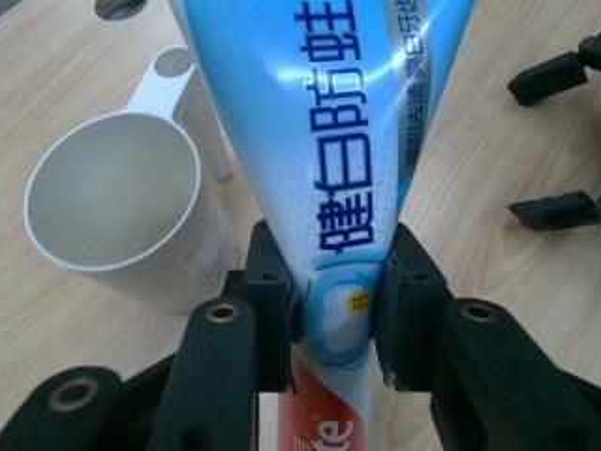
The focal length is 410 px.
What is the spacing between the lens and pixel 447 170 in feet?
0.894

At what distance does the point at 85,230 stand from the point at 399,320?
17.0 cm

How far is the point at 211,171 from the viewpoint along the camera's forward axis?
0.863 ft

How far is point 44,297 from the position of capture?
0.249 m

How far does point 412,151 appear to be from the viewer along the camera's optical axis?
0.263 ft

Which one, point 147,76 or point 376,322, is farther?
point 147,76

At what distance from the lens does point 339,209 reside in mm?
80

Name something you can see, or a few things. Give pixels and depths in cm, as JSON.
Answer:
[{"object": "white cup", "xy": [117, 202], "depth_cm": 21.0}, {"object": "glossy blue tube", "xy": [339, 141], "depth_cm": 7.6}]

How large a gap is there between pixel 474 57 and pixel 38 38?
0.366 m

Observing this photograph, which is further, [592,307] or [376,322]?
[592,307]

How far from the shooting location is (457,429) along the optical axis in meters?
0.068

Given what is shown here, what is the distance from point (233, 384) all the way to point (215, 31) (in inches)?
2.27

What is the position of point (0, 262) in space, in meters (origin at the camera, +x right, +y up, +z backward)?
(-0.198, -0.024, -0.261)

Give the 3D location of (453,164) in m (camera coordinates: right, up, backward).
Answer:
(0.101, 0.041, -0.274)

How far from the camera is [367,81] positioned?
0.242 ft

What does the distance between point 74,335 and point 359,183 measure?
229mm

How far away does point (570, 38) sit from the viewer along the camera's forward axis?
312 mm

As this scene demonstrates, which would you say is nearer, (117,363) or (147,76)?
(147,76)
